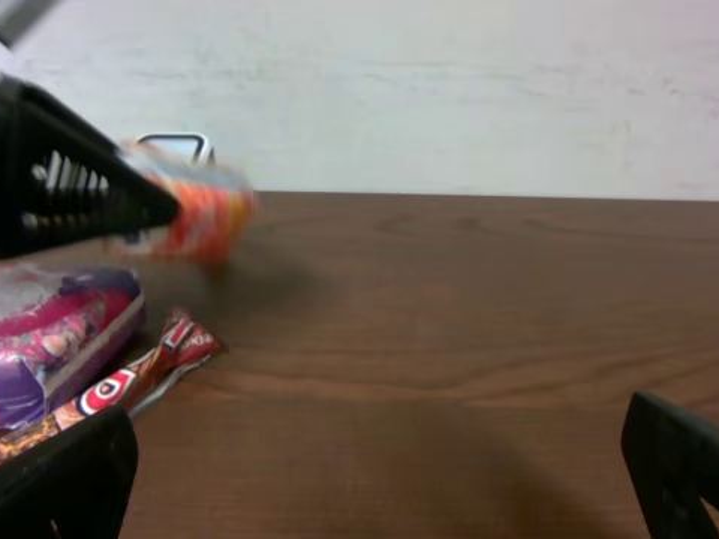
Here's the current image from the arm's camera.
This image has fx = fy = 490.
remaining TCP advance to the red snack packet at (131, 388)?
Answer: Estimated 16 centimetres.
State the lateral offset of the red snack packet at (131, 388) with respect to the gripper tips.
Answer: 15 centimetres to the left, roughly.
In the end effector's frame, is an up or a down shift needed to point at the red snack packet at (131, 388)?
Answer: Go down.
